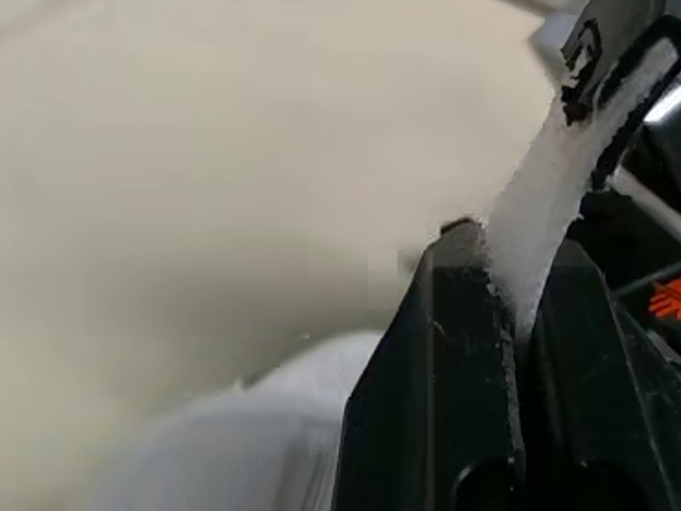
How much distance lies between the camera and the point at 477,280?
7.4cm

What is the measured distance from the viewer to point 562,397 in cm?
6.3

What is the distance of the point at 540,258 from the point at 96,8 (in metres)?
0.29

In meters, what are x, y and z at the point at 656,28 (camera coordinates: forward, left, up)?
(0.063, -0.029, 0.021)

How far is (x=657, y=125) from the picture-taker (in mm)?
123

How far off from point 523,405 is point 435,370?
0.036ft

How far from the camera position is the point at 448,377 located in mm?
64

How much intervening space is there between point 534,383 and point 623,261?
0.10 metres

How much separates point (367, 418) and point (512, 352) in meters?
0.01

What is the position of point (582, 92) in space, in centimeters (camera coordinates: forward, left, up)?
(7.0, -2.4, 1.6)

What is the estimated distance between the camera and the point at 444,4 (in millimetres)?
351

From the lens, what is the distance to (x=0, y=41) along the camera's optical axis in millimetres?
292

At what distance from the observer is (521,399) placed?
0.07 metres

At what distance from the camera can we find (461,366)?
0.07 m

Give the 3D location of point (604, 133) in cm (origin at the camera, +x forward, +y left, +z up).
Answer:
(6.7, -2.6, 1.2)

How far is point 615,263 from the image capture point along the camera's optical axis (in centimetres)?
15.1
